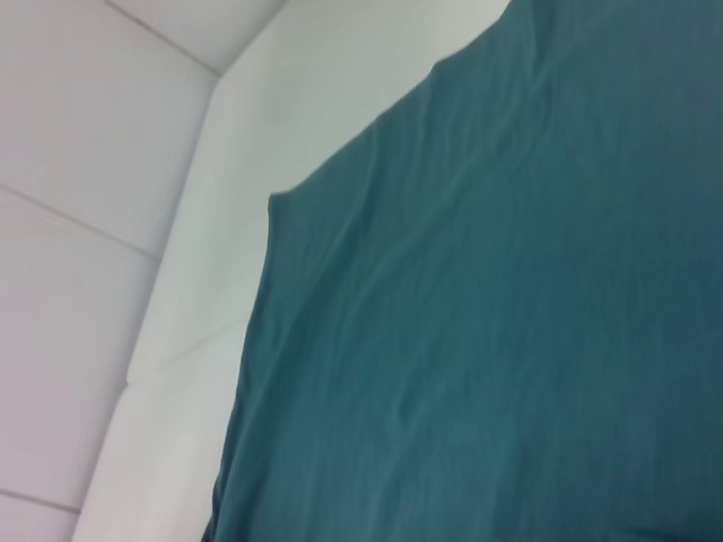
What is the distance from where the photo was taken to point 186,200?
1.12 meters

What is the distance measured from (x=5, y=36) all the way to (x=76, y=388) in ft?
1.80

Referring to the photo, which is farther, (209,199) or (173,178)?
(173,178)

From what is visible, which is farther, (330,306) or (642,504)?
(330,306)

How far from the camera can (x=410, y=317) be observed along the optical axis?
0.48 metres

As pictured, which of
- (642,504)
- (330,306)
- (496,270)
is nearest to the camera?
(642,504)

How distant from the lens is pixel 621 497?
0.30m

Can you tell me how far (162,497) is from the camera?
713 millimetres

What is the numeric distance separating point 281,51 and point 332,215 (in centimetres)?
46.9

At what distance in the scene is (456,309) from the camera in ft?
1.45

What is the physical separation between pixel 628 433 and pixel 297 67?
74.7 centimetres

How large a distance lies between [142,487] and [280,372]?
0.28m

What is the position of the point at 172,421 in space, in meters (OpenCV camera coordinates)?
(-0.222, 0.168, 0.778)

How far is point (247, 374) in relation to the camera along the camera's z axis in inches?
26.11

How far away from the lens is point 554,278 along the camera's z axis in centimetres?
38.5

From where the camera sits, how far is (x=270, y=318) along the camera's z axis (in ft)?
2.21

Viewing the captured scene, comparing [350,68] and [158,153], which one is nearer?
[350,68]

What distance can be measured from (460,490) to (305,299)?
0.29 m

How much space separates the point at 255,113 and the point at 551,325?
2.422 ft

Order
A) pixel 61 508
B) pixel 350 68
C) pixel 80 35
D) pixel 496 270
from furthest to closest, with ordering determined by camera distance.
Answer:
1. pixel 80 35
2. pixel 61 508
3. pixel 350 68
4. pixel 496 270

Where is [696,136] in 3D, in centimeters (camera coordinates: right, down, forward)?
(16.5, -6.9, 34.7)

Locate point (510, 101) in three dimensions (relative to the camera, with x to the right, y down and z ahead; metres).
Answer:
(0.102, -0.124, 0.493)

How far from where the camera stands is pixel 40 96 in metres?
1.06
